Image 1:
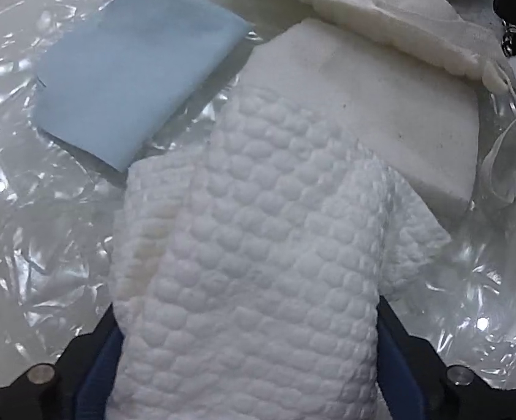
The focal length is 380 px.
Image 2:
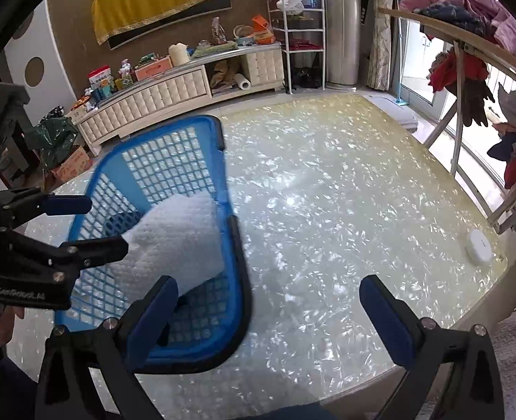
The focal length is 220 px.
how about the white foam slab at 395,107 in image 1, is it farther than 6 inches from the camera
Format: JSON {"value": false}
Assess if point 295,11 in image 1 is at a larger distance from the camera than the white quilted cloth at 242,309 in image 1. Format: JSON {"value": true}
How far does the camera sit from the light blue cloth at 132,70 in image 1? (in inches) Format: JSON {"value_in": 5.5}
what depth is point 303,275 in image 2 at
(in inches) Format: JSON {"value_in": 9.6}
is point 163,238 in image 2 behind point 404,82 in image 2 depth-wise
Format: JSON {"value": false}
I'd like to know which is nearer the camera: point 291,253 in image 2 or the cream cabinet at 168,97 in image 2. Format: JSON {"value": "point 291,253 in image 2"}
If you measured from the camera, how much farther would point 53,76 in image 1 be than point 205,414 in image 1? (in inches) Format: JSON {"value_in": 2.4}
